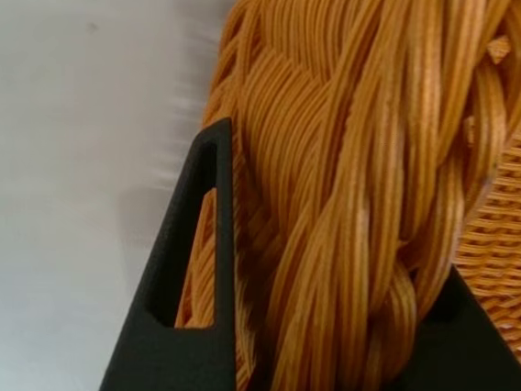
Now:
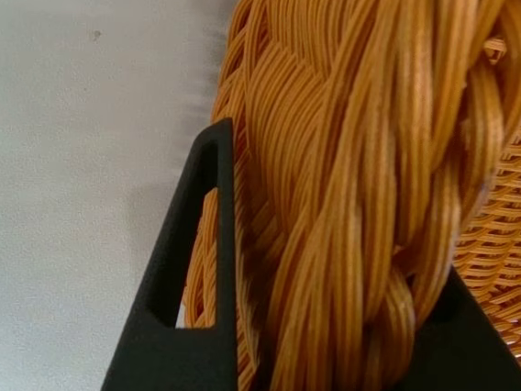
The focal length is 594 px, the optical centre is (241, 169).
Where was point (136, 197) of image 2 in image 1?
[124, 195]
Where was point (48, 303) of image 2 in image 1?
[33, 296]
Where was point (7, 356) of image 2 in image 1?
out of view
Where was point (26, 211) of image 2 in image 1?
[15, 205]
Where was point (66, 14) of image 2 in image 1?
[62, 12]
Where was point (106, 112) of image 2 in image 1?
[99, 110]
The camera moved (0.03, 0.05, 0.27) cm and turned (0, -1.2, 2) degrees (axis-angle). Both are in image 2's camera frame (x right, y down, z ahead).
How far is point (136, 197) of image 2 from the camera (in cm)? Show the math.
Match in image 1: (124, 195)
Lens distortion: small
Without the rotation = (124, 195) rotated by (0, 1.2, -2) degrees = (138, 199)
Parallax in x = 138 - 136 = 2 px, too small to triangulate
Depth: about 16.6 cm
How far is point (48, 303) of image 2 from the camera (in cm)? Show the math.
Match in image 1: (33, 296)
Lens distortion: small
Without the rotation = (33, 296) rotated by (0, 1.2, -2) degrees = (51, 302)
Parallax in x = 51 - 48 = 3 px, too small to triangulate
Depth: about 17.0 cm
